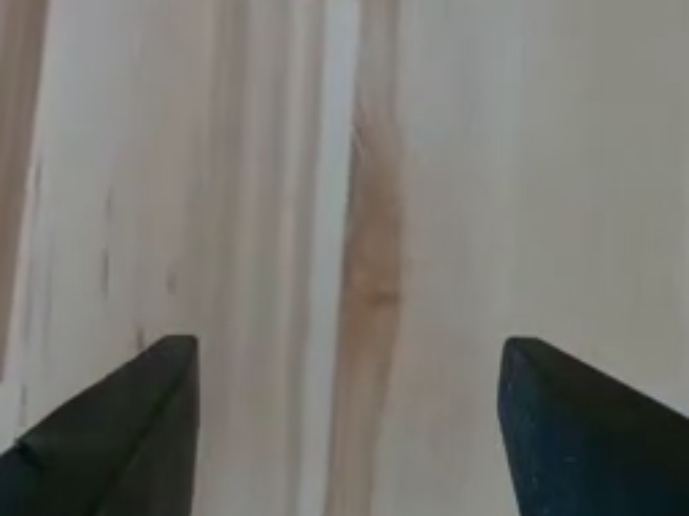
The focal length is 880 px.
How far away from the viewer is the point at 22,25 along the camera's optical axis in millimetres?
239

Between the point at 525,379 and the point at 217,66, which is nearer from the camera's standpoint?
the point at 525,379

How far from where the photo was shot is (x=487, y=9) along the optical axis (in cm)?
24.0

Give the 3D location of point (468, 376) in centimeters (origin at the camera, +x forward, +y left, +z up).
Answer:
(22.9, -3.2, -3.0)

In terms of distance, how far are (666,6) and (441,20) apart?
0.198 feet

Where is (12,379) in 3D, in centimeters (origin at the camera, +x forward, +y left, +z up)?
(22.9, 8.9, -3.2)

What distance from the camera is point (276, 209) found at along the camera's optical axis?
9.20 inches

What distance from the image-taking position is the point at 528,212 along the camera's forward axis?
0.234 metres

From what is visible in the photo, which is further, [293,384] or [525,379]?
[293,384]

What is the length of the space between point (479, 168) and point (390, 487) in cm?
8.6

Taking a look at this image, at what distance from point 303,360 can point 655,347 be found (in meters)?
0.090

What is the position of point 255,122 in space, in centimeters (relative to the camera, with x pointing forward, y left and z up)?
(23.6, 2.5, 3.7)

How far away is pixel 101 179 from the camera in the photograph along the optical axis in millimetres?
234

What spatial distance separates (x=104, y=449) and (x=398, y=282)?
163 millimetres

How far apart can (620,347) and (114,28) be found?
0.526 feet

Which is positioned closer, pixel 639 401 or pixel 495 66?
pixel 639 401

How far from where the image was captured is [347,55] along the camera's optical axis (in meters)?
0.238

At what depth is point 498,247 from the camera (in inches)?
9.17

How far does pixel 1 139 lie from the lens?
0.771 ft

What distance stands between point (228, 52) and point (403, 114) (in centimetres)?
5.1

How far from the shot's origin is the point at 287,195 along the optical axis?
0.234 metres
